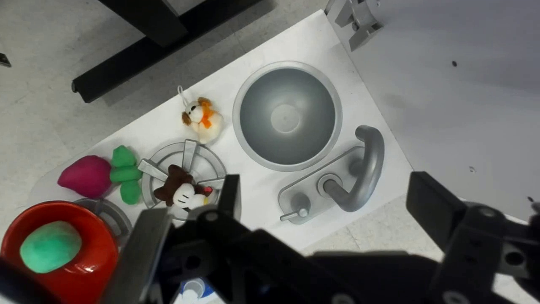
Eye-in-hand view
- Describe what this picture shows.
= A robot gripper is above a white toy kitchen counter with a grey sink and faucet, small plush toys, a toy vegetable and a red bowl.
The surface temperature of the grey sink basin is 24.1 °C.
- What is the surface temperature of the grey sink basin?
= 24.1 °C
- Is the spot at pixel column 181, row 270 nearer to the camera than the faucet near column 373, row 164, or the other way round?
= spot at pixel column 181, row 270
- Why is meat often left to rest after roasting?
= To help it keep its juices.
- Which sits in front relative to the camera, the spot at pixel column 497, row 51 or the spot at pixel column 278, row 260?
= spot at pixel column 278, row 260
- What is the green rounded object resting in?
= The red bowl.
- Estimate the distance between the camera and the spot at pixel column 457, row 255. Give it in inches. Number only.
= 3.4
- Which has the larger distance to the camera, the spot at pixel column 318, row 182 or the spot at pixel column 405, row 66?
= spot at pixel column 318, row 182
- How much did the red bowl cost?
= Can't tell from the photo.
